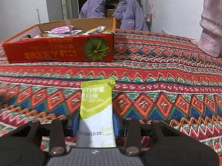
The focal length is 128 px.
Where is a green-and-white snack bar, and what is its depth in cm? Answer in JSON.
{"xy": [96, 106], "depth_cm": 13.8}
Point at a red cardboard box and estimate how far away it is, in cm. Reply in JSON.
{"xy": [61, 52], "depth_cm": 28.8}
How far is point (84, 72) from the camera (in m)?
0.264
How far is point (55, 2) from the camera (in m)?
2.569
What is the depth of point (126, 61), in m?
0.291
